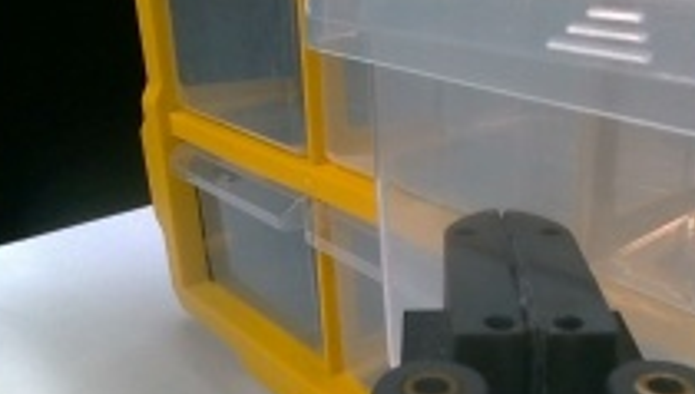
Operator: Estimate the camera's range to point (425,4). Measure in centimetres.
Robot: ~13.2 centimetres.
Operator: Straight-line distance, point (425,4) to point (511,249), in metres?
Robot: ~0.049 metres.
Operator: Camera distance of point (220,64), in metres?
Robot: ~0.322 metres.
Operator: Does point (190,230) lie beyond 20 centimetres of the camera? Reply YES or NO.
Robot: YES.
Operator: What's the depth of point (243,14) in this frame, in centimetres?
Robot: ~29.6 centimetres.
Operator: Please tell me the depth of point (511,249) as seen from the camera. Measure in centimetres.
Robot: ~11.5 centimetres.
